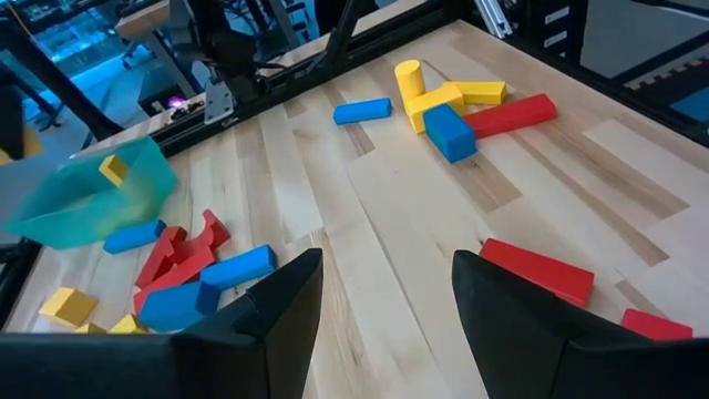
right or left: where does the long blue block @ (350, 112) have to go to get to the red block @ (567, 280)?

right

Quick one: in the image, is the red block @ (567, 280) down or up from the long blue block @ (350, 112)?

down

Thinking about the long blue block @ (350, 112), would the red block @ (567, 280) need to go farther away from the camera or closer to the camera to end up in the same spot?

farther

